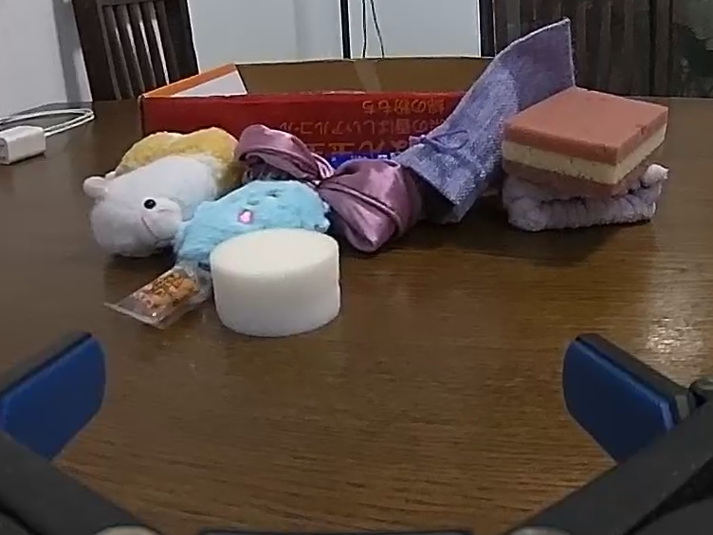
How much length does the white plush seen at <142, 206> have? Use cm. Around 7.8 centimetres.
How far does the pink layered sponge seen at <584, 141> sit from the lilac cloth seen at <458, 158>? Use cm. Around 7.3 centimetres.
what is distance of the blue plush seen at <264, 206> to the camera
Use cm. Around 36.2 centimetres.
